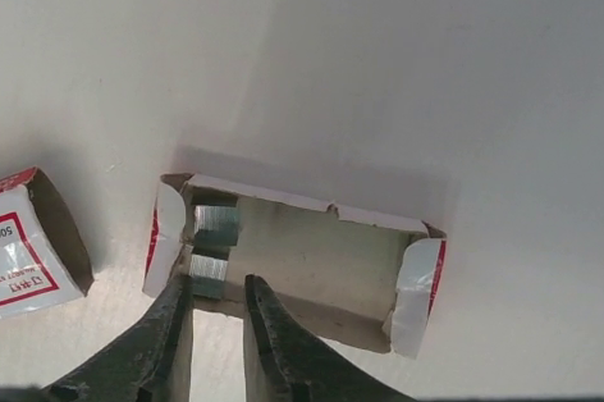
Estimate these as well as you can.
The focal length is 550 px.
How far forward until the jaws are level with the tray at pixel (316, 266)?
~0.01 m
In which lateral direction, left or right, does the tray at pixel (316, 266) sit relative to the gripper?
right
